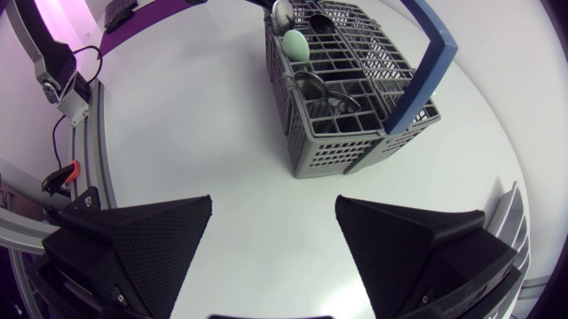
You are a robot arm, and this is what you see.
What's the z-distance of the point at <437, 123> from the camera, in mm? Return JSON. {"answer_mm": 293}
Is the separation between the point at <255, 157> and the camera under 370 mm? Return JSON. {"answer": true}
What is the direct line distance between the point at <143, 133> and the point at <280, 146>, in mm? Return JSON. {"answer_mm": 221}
I need to know if the point at <280, 146> is closer than 100 mm to the camera. Return JSON. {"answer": false}
What's the depth of the point at <152, 9> in this frame, in mm? Return JSON. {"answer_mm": 468}
Find which of the point at <284, 203> and the point at <384, 305> lies farther from the camera. Return JSON. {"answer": "point at <284, 203>"}
Is the gap between the camera and the point at <143, 133> smaller than 170 mm? Return JSON. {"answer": false}
